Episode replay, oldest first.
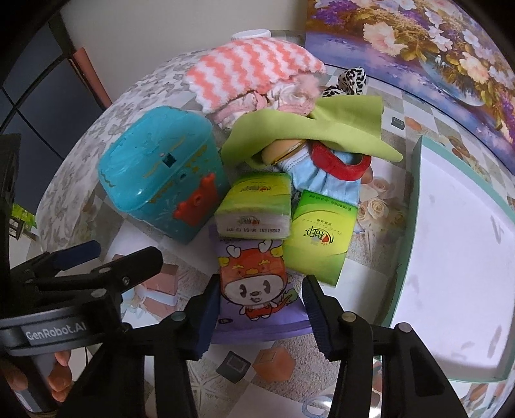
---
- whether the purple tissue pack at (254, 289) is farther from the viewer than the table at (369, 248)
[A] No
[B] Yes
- A
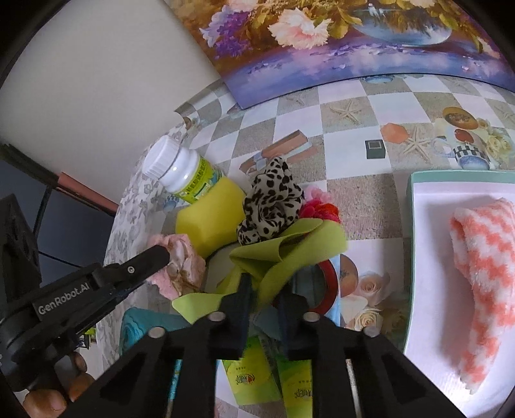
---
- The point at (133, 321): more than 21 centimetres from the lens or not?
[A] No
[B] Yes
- A
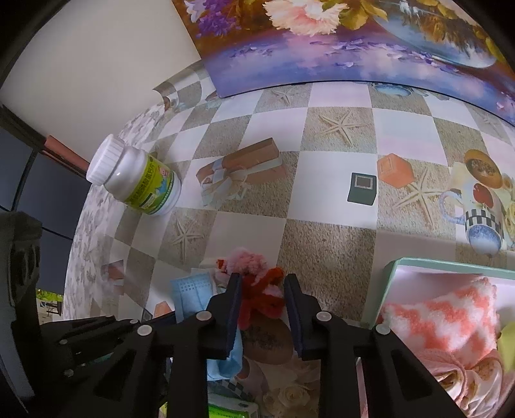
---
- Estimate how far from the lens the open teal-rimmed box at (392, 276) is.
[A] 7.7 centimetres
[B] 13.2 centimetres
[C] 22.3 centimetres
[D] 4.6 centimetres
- A
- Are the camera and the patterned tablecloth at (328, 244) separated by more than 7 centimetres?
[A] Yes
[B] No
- A
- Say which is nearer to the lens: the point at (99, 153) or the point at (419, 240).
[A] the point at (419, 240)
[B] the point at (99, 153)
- A
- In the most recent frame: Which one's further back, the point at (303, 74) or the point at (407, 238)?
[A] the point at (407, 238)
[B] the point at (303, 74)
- B
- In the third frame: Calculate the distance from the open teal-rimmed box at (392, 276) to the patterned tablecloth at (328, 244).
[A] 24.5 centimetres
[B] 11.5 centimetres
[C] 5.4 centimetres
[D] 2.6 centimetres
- C
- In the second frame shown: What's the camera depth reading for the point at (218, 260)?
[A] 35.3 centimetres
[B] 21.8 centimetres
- B
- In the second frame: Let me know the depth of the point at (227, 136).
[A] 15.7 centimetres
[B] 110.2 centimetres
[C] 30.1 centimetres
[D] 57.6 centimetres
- C
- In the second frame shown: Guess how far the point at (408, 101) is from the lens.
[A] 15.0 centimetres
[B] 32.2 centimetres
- A
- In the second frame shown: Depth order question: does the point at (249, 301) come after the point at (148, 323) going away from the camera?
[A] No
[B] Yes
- A
